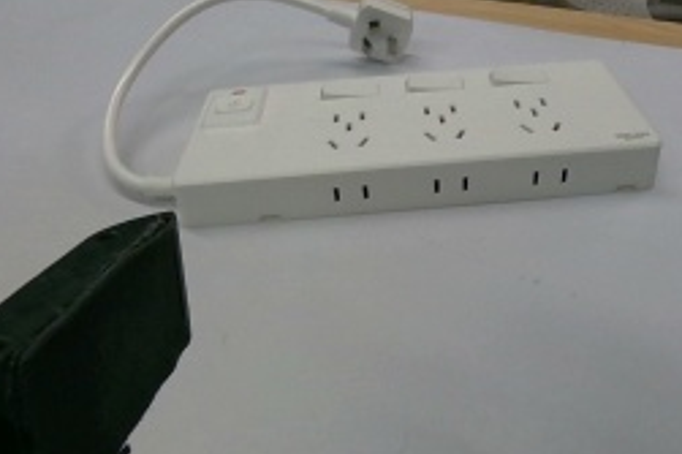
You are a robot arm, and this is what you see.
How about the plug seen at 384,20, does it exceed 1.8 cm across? yes
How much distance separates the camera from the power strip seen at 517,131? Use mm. 268 mm
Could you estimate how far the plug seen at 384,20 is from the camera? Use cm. 37 cm
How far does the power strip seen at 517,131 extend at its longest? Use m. 0.21 m
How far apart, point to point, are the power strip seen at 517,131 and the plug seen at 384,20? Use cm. 14 cm
